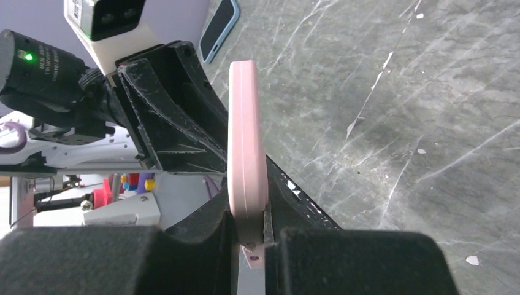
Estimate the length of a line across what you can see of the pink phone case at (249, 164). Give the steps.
Actual size: about 1.3 cm
Endpoints: (228, 164), (266, 164)
Size in the image = 266 - 228 = 38 px
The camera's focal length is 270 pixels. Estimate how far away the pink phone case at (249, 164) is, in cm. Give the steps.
Depth = focal length * actual size / size in the image = 270 * 1.3 / 38 = 9.2 cm
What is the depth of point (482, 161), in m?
0.23
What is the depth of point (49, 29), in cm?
54.0
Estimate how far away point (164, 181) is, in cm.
81.1
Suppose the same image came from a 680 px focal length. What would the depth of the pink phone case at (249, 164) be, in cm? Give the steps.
Depth = focal length * actual size / size in the image = 680 * 1.3 / 38 = 23.3 cm
